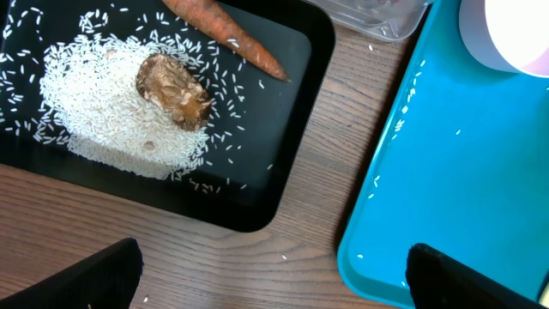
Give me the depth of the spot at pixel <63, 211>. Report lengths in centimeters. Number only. 26.0
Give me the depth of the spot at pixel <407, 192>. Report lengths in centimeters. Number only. 27.7
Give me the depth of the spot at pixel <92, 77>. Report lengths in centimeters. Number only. 23.9
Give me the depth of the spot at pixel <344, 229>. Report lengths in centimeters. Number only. 28.3
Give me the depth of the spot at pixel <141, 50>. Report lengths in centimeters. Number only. 23.8
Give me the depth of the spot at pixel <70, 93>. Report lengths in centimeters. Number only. 24.0
